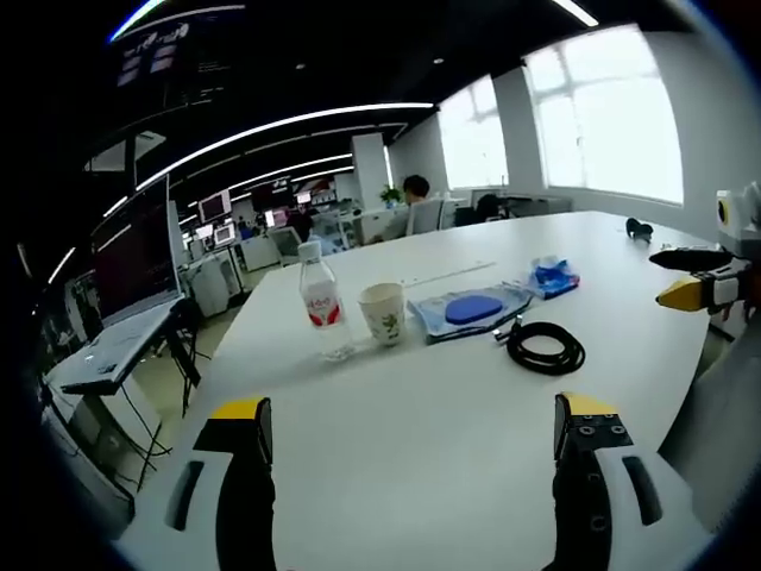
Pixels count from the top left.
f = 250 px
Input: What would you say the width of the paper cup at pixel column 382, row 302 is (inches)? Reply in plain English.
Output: Measured across, the paper cup at pixel column 382, row 302 comes to 2.3 in.
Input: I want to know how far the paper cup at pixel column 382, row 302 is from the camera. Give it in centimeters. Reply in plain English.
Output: The paper cup at pixel column 382, row 302 is at a depth of 34.9 cm.
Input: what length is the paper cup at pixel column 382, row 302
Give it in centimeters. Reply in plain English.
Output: The length of the paper cup at pixel column 382, row 302 is about 9.5 cm.
